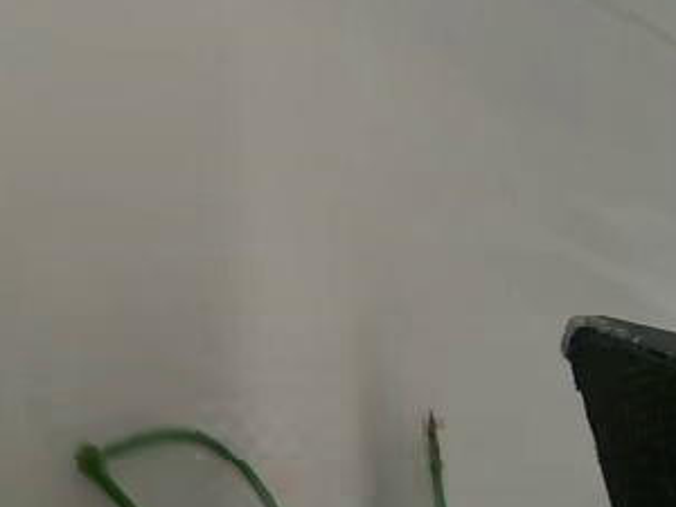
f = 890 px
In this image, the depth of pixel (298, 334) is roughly 165 mm.
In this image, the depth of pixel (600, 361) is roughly 99 mm.
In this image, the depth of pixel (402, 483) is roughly 162 mm.
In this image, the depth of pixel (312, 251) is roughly 178 mm.
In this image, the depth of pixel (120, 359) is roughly 137 mm.
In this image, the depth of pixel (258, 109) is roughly 189 mm.
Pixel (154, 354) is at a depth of 142 mm.
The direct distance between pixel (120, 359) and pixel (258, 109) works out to 73 mm.
